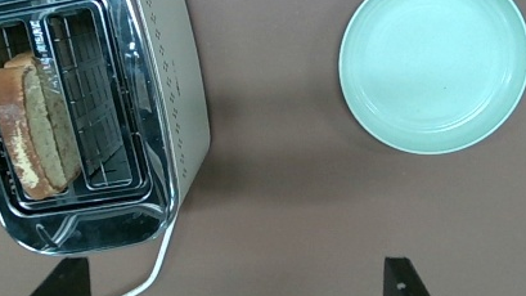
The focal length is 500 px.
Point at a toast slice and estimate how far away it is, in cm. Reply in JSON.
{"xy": [30, 106], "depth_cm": 34.7}
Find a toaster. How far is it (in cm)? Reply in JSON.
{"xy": [95, 8], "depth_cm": 35.8}
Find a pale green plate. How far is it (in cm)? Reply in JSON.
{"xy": [436, 53], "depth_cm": 53.3}
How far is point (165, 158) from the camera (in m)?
0.38
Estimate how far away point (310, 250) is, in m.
0.59
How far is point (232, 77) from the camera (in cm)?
55.1
